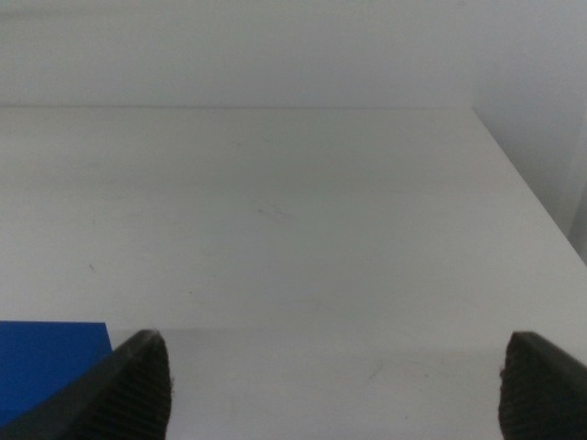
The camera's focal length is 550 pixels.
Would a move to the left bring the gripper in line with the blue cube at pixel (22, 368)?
yes
